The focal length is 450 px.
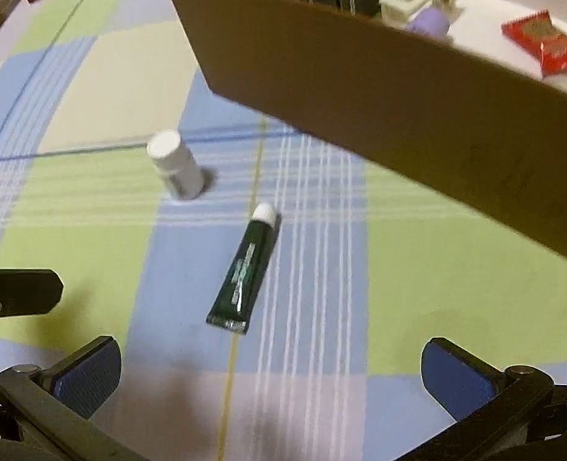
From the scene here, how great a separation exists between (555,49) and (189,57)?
0.318 m

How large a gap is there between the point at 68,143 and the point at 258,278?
0.230 metres

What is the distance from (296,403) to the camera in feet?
0.767

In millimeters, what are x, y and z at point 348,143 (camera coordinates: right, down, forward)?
(44, -58, 305)

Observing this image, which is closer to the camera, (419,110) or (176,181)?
(419,110)

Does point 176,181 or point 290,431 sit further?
point 176,181

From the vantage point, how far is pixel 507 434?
0.068 metres

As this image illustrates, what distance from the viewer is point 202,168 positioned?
1.090 ft

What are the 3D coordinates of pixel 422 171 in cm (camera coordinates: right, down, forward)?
(8.6, -3.6, 27.7)

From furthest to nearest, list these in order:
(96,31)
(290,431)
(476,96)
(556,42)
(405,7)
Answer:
1. (96,31)
2. (405,7)
3. (556,42)
4. (290,431)
5. (476,96)

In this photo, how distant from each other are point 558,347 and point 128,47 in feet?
1.485

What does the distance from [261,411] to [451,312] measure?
118 mm

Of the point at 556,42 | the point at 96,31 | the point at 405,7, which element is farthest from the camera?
the point at 96,31

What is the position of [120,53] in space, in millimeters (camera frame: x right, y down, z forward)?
(-165, -181, 427)

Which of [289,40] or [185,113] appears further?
[185,113]

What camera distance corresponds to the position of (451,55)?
0.186 meters

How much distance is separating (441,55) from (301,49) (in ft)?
0.293

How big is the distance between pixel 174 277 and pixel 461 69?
0.207 metres

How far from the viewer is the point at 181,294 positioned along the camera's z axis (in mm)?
281

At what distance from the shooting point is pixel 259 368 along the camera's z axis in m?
0.248

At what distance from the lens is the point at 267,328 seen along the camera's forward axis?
0.853 feet

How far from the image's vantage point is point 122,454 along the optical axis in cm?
6.1

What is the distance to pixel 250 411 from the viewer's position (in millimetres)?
235
